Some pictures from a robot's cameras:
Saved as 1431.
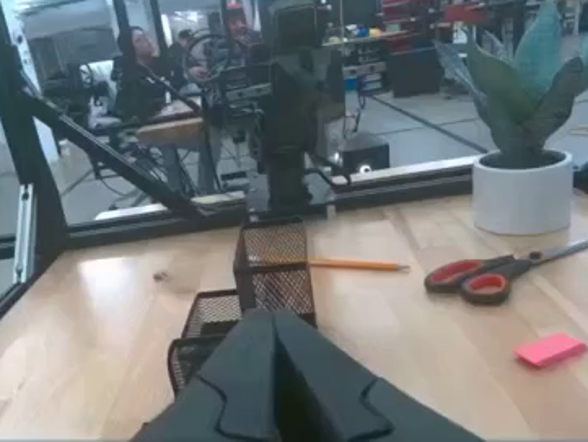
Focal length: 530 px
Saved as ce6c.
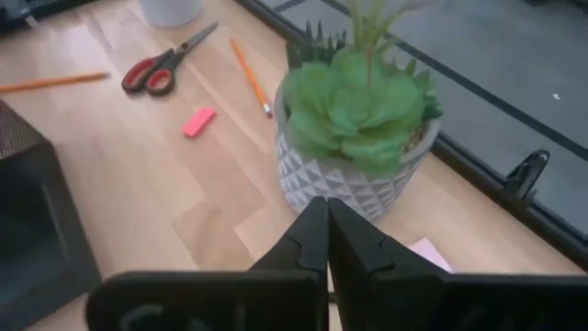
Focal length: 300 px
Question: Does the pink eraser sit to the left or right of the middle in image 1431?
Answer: right

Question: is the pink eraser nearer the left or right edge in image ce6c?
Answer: left

